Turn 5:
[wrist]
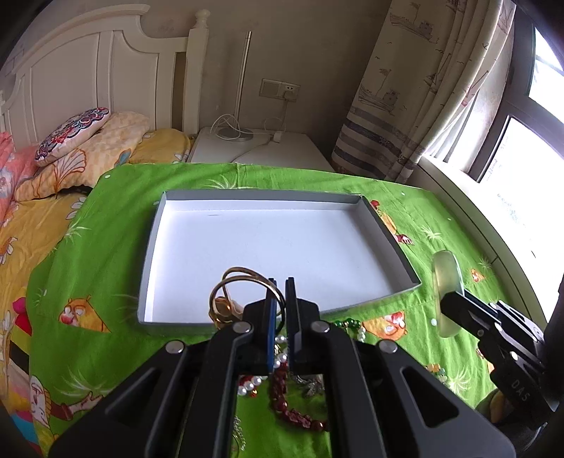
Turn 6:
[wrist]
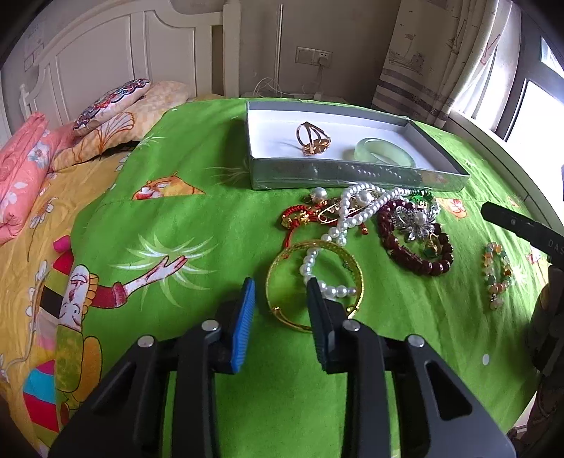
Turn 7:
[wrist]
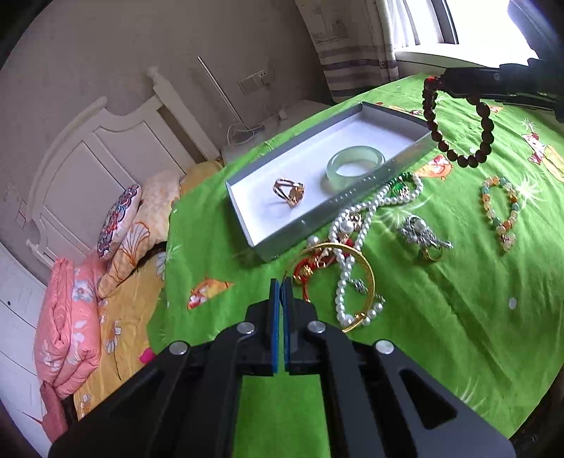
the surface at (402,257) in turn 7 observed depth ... 17cm
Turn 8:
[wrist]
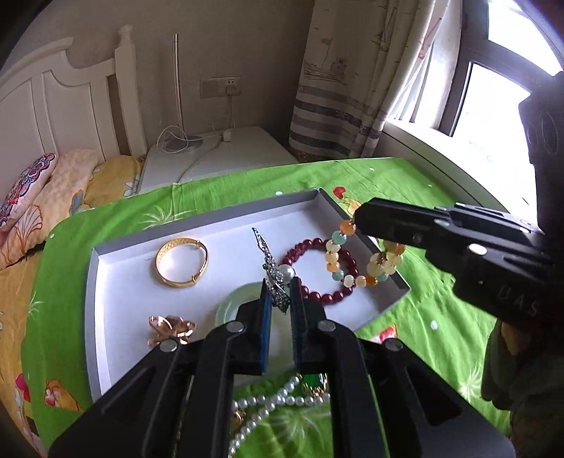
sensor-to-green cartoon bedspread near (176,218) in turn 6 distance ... 16cm
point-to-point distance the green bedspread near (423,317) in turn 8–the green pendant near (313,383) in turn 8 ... 14cm
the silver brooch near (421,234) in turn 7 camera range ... 16cm
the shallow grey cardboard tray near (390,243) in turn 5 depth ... 27cm
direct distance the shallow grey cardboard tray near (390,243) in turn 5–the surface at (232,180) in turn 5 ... 25cm
